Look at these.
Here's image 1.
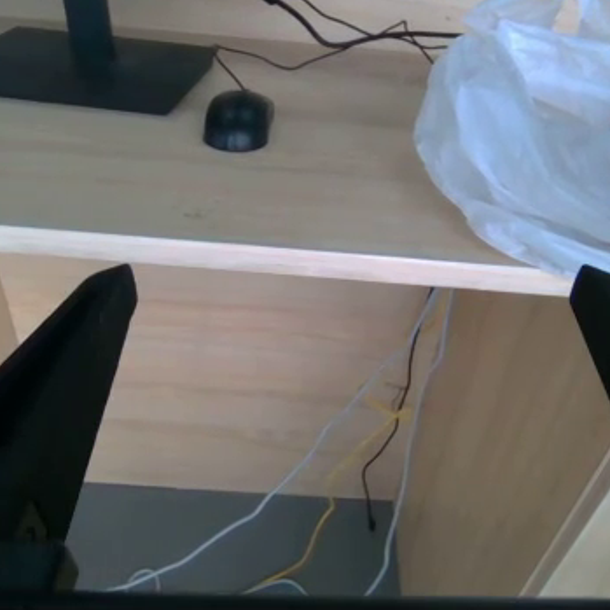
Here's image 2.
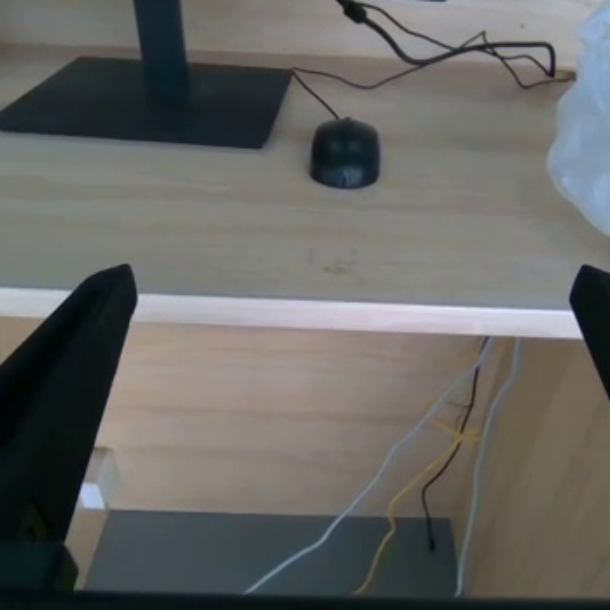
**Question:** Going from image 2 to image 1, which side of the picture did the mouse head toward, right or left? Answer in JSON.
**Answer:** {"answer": "left"}

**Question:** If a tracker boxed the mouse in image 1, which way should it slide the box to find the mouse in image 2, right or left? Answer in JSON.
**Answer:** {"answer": "right"}

